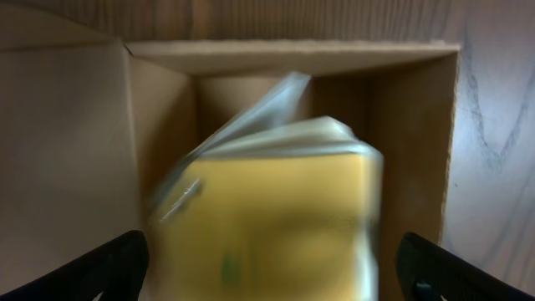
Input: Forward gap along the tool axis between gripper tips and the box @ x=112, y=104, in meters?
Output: 0.037
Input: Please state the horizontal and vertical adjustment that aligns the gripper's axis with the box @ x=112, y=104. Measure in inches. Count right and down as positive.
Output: (-2.5, -1.6)
